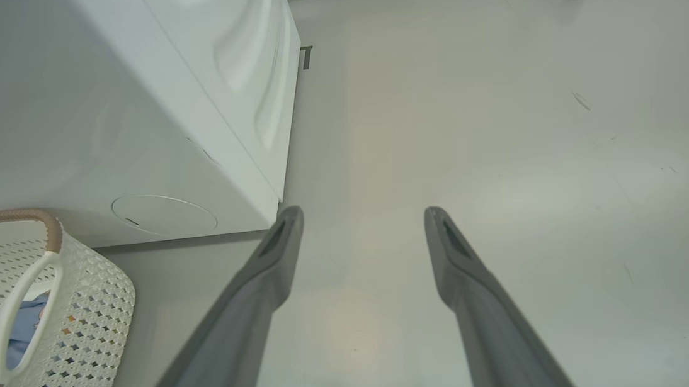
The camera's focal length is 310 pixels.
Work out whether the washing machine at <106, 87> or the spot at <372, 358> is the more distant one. spot at <372, 358>
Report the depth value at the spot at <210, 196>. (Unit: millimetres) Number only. 343
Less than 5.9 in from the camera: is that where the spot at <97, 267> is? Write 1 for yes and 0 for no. 0
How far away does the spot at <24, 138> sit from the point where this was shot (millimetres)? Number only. 258
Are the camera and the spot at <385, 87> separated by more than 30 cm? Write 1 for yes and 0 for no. 1
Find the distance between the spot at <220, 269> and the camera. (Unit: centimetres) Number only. 43.4
